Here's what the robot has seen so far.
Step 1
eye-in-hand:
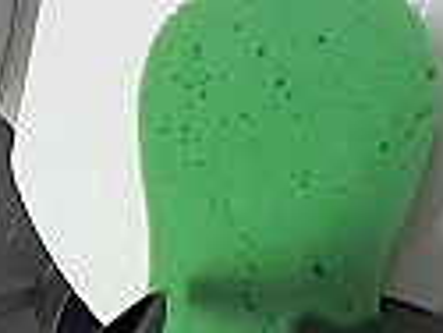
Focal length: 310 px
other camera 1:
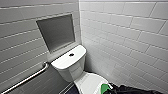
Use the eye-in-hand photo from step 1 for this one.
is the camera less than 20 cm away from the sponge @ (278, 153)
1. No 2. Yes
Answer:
2
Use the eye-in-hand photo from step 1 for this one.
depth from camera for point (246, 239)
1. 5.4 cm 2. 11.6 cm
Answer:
2
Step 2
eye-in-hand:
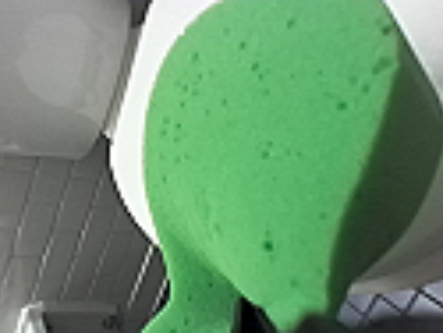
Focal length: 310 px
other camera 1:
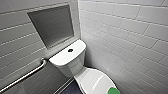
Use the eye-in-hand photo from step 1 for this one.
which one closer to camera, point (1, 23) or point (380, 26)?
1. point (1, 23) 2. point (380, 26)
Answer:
2
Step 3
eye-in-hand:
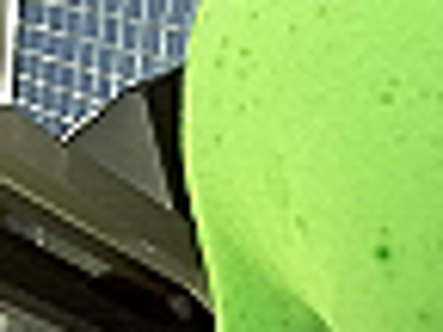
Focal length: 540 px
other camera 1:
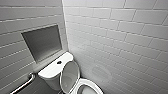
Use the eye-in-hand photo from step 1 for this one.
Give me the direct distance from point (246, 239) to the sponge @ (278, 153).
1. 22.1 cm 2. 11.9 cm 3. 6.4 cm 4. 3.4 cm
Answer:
4
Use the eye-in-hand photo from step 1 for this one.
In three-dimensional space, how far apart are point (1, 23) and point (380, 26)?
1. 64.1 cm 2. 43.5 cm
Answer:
2
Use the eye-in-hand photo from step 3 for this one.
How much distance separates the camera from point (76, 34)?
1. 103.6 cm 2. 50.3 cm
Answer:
1
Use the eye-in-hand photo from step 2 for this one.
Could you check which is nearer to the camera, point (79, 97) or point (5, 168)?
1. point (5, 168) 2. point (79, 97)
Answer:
2
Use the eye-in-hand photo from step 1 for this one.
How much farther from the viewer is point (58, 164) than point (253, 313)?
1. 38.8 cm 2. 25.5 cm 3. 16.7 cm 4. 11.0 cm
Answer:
3
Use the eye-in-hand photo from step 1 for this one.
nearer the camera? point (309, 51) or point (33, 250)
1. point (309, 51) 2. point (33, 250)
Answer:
1
